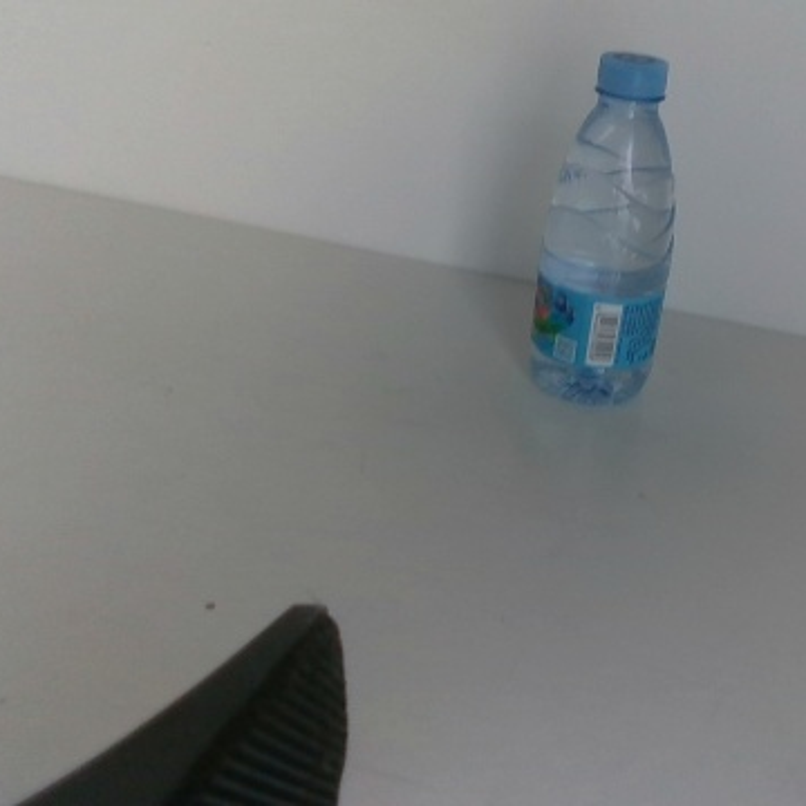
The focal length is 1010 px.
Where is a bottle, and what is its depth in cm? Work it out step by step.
Position in the image: (605, 260)
Endpoints: (580, 401), (641, 57)
Apparent size = sqrt((641 - 580)^2 + (401 - 57)^2) = 349 px
Actual size ≈ 16.8 cm
Distance = focal length * actual size / apparent size = 1010 * 16.8 / 349 = 48.6 cm
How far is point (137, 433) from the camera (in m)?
0.450
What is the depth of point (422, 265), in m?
0.674
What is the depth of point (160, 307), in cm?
56.6
